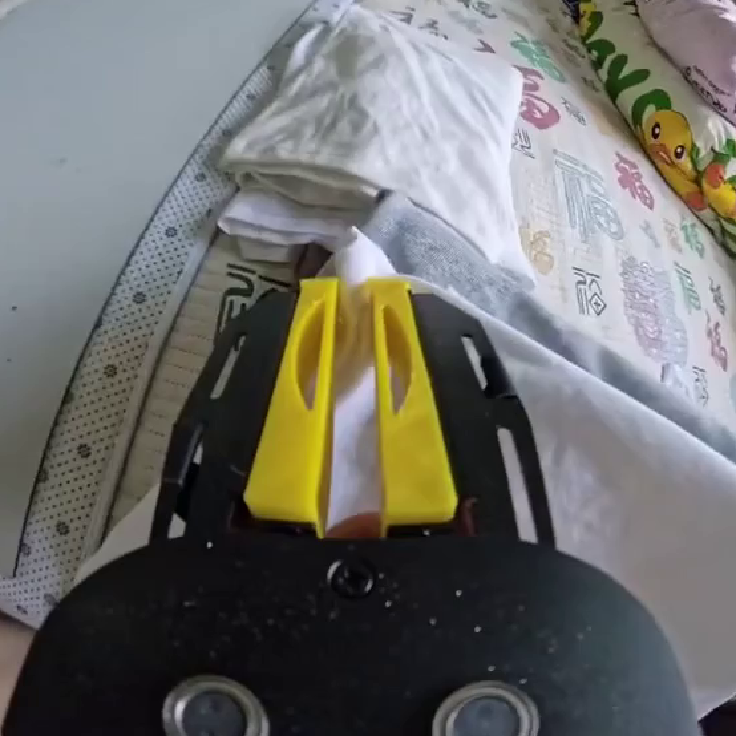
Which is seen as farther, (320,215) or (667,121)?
(667,121)

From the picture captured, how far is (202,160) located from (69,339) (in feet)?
0.64

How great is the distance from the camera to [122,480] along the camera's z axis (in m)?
0.24

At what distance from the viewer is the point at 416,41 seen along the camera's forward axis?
0.31m

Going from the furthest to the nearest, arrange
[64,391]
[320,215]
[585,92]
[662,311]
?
[585,92] > [662,311] > [320,215] > [64,391]

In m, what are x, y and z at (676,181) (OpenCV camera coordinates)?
(0.700, -0.373, 0.593)

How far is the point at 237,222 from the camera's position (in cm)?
26.9

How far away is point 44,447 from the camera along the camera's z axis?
209 millimetres

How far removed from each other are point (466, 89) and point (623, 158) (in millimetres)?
496

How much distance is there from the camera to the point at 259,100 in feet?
1.04

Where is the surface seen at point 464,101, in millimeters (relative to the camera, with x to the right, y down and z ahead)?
(98, -256, 298)

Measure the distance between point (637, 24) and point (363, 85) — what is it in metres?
1.07

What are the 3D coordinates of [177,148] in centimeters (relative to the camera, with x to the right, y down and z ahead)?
(-17.3, -18.9, 26.8)

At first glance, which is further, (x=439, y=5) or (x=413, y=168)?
(x=439, y=5)

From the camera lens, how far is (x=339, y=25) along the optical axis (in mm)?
317

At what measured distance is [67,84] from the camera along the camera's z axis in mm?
234

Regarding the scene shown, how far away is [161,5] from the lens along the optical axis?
0.945 feet

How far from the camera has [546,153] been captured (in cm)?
46.0

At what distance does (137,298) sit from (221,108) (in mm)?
215

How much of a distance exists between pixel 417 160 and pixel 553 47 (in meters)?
0.81

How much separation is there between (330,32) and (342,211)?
0.886ft

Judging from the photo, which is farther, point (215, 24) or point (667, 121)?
point (667, 121)

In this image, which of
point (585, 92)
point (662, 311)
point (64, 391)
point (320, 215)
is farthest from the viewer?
point (585, 92)
